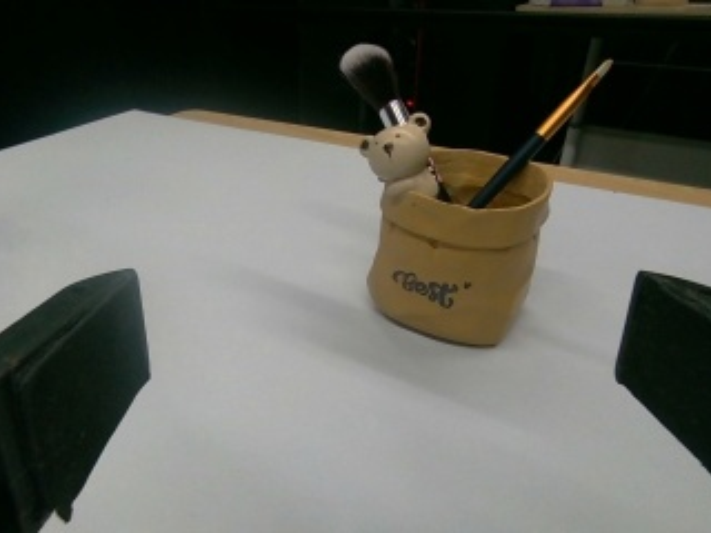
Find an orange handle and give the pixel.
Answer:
(558, 116)

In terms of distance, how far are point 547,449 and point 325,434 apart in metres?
0.089

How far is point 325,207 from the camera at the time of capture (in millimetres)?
386

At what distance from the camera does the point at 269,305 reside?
0.909 ft

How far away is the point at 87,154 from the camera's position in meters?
0.501

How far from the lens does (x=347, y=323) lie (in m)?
0.263

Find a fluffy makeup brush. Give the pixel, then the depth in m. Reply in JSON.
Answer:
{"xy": [372, 74], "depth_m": 0.237}

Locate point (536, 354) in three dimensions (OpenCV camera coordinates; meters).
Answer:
(0.089, 0.043, 0.240)

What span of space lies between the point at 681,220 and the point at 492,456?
10.47 inches

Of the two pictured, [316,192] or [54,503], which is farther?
[316,192]

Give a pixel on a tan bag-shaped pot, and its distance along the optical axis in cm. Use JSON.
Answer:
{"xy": [458, 258], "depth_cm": 21.5}

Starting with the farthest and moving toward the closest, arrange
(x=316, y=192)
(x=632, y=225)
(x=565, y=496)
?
(x=316, y=192) → (x=632, y=225) → (x=565, y=496)

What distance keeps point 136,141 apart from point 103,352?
1.740 feet

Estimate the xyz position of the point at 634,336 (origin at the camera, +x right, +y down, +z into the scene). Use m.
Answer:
(0.050, 0.013, 0.089)

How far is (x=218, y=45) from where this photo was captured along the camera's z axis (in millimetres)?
1488

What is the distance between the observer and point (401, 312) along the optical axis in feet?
0.811

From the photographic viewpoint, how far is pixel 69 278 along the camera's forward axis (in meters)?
0.304

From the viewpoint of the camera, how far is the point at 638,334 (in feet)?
0.288

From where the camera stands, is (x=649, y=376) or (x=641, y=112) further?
(x=641, y=112)

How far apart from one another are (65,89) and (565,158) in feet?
4.832
